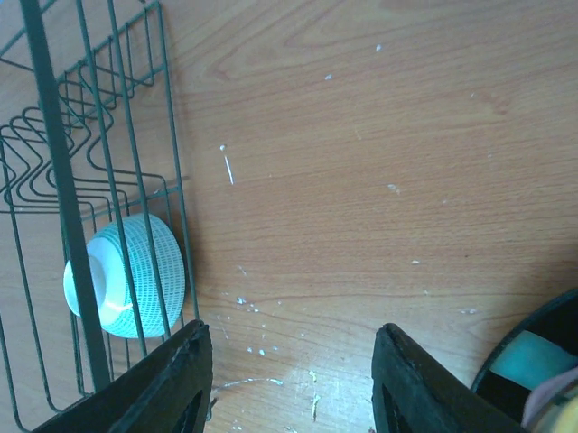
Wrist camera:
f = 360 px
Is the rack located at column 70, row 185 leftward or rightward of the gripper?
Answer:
Left
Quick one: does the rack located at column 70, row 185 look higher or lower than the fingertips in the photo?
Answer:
Higher
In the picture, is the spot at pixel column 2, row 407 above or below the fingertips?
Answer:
Below
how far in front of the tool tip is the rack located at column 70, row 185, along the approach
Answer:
About 11.3 cm
